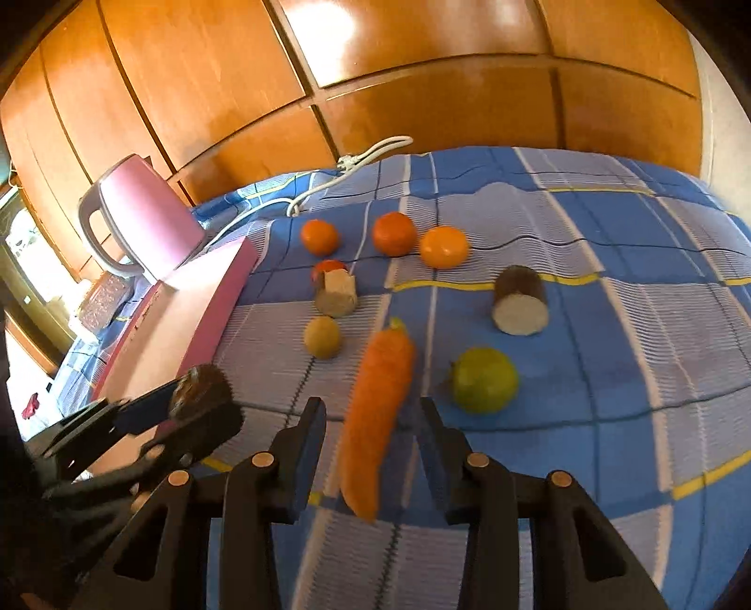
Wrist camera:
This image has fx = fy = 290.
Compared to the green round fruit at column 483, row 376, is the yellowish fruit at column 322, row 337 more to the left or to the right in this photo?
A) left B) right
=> A
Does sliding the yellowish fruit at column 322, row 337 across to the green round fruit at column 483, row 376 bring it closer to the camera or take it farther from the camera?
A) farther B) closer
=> B
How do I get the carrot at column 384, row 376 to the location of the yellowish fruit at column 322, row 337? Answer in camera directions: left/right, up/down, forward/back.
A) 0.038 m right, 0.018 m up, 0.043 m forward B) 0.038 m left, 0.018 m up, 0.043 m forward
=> B
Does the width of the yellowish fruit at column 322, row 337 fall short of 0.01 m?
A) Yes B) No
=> B
